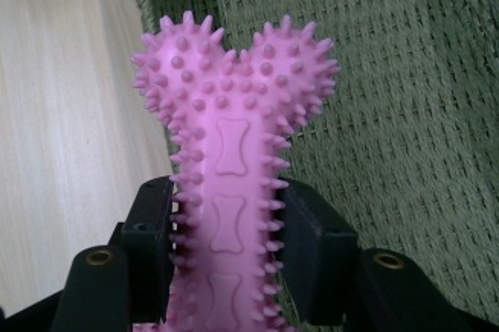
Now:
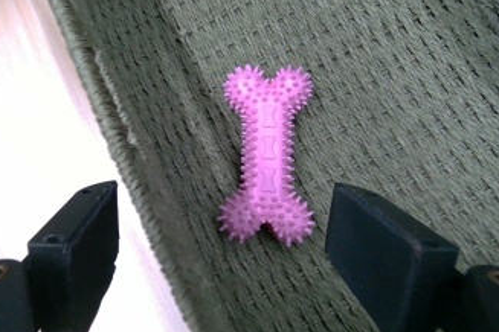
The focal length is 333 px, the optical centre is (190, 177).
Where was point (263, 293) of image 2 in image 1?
hidden
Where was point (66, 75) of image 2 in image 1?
[116, 71]
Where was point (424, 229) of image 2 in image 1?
on the gripper
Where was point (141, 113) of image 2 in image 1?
hidden
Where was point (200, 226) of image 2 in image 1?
hidden
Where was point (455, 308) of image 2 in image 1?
on the gripper
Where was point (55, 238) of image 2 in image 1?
on the gripper
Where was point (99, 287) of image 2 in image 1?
on the gripper
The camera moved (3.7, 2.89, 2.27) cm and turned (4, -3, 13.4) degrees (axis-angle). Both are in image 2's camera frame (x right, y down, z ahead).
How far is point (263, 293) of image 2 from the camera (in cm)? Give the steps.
Match in image 1: hidden, so can't triangulate
Depth ≈ 22.2 cm
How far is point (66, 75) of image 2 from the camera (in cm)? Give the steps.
Match in image 1: (116, 71)
Lens distortion: small
With the camera's turn undone = (116, 71) rotated by (-4, 3, -13.4) degrees = (116, 114)
Disparity in x = 116 − 66 = 50 px
Pixels from centre = 116 − 190 = -74 px
Depth = (focal length × move right − pixels from centre × move ahead) ÷ disparity = (333 × 3.7 − (-74) × 2.27) ÷ 50 = (1232.1 − (-167.98)) ÷ 50 = 1400.08 ÷ 50 = 28.0 cm
